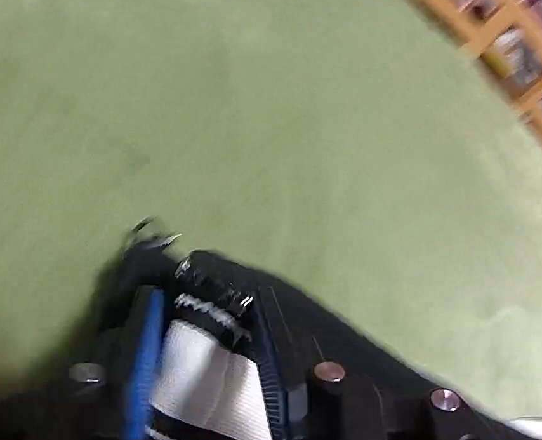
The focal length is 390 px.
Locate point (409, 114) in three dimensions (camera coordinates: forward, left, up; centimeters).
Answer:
(46.7, -18.0, 13.0)

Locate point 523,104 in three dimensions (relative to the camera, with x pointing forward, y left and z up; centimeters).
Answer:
(101.0, -81.5, 33.8)

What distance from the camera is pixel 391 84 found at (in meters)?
0.481

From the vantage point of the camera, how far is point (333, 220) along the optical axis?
0.901 ft

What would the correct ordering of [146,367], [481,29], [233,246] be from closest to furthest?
[146,367] < [233,246] < [481,29]

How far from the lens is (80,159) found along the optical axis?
179 mm

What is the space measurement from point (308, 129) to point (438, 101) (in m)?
0.376

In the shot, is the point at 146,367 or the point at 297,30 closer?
the point at 146,367

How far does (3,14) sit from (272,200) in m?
0.218

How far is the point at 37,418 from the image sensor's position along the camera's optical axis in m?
0.058

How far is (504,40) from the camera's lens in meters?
1.524

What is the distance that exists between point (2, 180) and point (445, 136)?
1.737 feet

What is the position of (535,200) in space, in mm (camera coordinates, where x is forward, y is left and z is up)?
(747, -612, 33)

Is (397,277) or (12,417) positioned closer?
(12,417)

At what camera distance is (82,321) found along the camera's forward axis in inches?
5.72

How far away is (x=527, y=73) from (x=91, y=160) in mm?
2390

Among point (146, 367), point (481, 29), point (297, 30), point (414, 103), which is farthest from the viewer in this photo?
point (481, 29)

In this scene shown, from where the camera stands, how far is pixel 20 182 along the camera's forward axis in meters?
0.153

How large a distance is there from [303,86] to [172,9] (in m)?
0.135

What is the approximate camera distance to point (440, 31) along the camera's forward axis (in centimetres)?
88.9

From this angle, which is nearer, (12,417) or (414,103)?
(12,417)

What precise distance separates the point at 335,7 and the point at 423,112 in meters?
0.203

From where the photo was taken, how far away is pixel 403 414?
0.249 ft
